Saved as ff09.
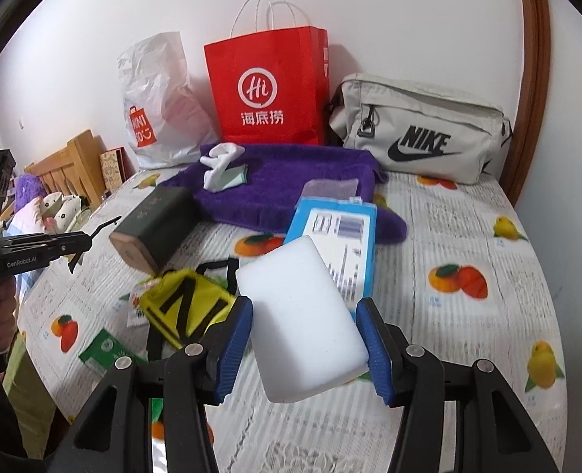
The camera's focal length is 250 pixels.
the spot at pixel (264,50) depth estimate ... 36.2 cm
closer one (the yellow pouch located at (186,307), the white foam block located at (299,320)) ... the white foam block
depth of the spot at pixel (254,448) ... 14.4 cm
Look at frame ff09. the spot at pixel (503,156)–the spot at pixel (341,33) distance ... 50.2 cm
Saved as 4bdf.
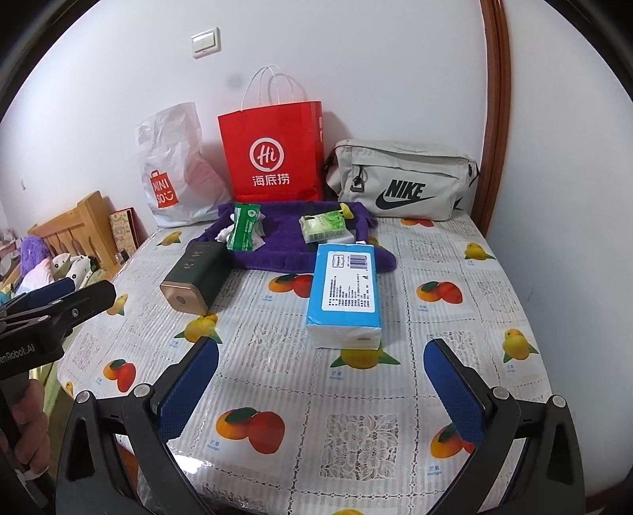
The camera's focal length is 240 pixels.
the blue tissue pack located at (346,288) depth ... 31.0 cm
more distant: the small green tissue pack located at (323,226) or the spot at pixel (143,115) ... the spot at pixel (143,115)
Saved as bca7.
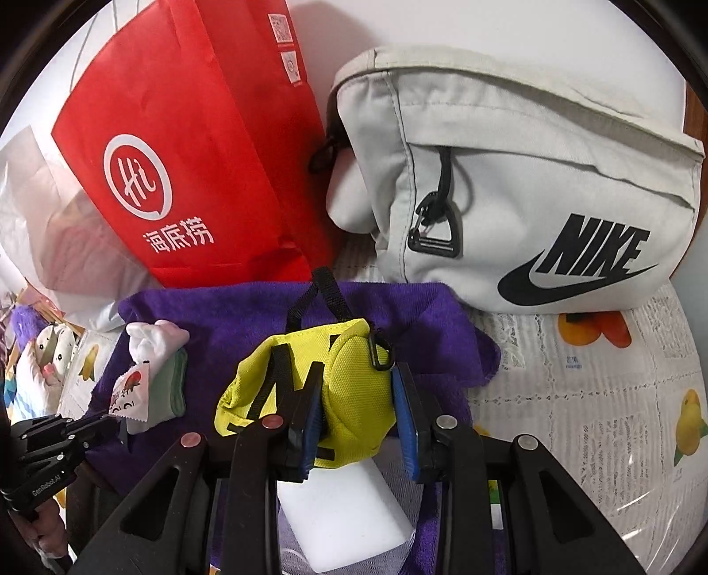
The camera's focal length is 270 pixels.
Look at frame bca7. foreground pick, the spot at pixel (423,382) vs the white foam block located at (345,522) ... the white foam block located at (345,522)
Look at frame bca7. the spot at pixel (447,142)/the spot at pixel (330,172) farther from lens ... the spot at pixel (330,172)
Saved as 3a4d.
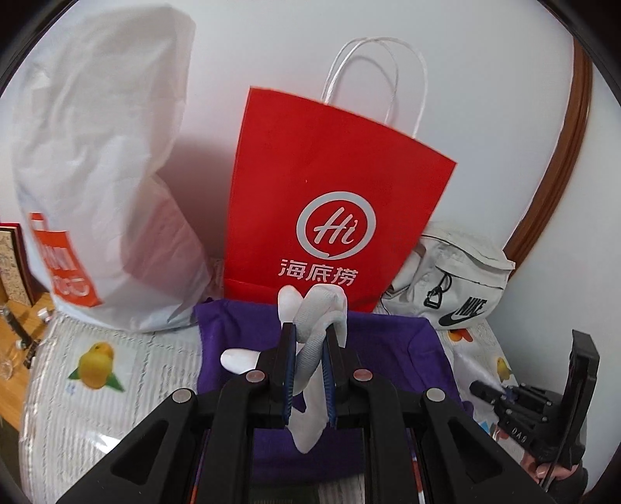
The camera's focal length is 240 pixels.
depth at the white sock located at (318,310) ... 12.9 cm
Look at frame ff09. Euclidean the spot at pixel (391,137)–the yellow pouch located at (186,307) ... 40.9 cm
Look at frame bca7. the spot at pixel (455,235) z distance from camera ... 14.7 cm
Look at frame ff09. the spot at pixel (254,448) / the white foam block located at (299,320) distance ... 14.4 cm
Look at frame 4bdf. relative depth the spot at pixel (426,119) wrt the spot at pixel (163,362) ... 23.8 cm
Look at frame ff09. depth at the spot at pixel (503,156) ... 43.8 cm
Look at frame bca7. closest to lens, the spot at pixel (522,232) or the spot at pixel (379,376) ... the spot at pixel (379,376)
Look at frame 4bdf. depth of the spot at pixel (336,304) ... 29.3 cm
